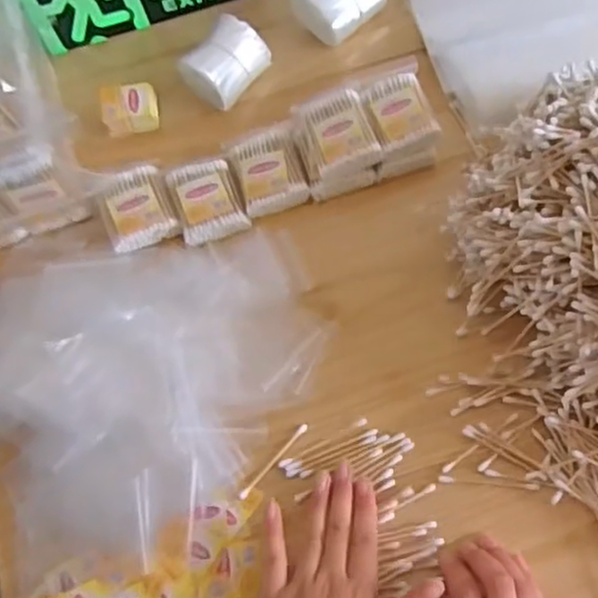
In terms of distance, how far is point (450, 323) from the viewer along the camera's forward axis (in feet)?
1.797

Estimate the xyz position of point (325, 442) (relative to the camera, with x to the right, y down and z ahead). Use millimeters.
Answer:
(23, 108, 527)

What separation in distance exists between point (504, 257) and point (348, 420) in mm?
170

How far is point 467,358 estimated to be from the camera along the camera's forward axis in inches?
21.06

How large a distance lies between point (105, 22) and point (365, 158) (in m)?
0.318

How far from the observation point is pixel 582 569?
447 millimetres

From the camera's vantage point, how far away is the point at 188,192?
0.638 metres

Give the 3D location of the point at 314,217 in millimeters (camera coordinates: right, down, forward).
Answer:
(18, -68, 622)

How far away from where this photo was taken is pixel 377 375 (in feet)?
1.787

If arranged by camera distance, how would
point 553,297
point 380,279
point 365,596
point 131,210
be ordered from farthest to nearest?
point 131,210, point 380,279, point 553,297, point 365,596

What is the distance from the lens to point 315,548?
472mm

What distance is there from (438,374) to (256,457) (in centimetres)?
15.0

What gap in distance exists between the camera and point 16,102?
1.924 ft

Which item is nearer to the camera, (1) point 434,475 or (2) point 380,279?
(1) point 434,475

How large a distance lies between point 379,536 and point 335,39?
45.7cm

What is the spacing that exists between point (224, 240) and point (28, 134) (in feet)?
0.547

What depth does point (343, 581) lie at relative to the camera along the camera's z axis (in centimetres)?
45.0

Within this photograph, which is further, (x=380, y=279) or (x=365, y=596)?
(x=380, y=279)

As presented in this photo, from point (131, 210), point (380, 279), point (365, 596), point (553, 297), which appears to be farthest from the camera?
point (131, 210)

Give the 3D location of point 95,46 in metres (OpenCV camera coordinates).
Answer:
(-0.191, -0.245, 0.773)

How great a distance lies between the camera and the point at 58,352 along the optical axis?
0.559 meters

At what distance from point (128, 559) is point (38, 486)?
90 mm
